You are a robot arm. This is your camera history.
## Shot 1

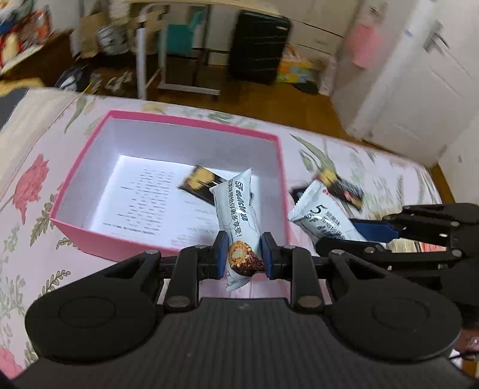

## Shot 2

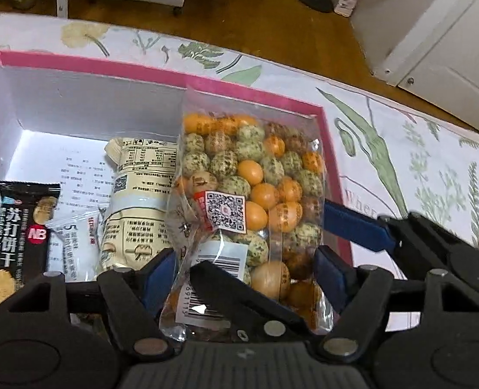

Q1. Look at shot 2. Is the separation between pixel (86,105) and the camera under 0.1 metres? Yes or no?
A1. no

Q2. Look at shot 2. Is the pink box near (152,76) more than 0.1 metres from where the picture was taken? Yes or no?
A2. yes

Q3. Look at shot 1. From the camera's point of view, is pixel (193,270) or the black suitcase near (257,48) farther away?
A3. The farther one is the black suitcase near (257,48).

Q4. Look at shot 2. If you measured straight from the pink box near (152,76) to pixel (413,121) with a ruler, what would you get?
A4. Around 0.49 metres, point to point.

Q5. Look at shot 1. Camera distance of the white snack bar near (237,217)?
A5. Approximately 0.15 metres.

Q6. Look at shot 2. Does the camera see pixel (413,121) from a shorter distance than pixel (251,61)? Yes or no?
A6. no

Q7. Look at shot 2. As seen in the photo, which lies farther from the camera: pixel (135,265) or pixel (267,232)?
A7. That's pixel (135,265).

